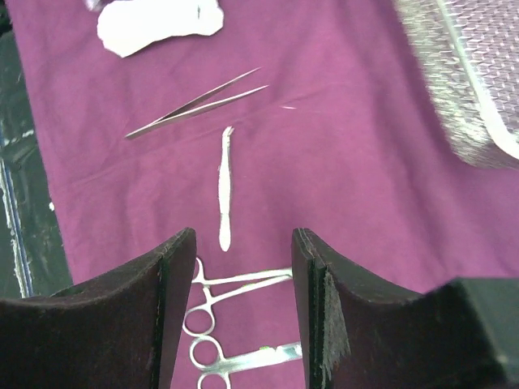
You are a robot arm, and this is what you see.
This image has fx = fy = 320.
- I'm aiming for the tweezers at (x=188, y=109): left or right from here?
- left
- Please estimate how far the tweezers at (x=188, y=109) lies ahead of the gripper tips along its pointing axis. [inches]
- 6.1 inches
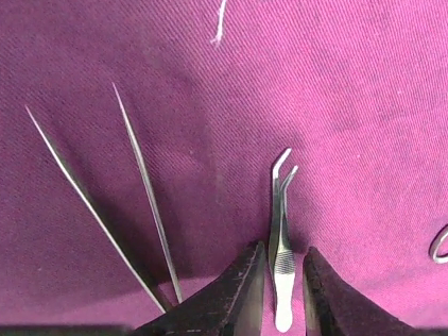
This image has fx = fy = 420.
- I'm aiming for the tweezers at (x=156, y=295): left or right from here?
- left
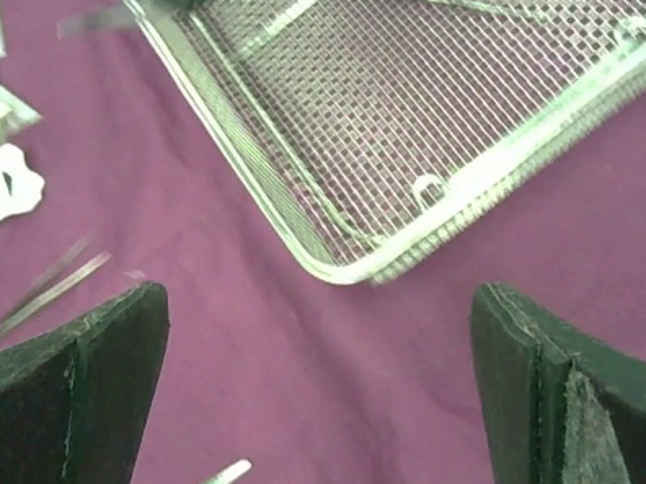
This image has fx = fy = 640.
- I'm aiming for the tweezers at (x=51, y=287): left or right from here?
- left
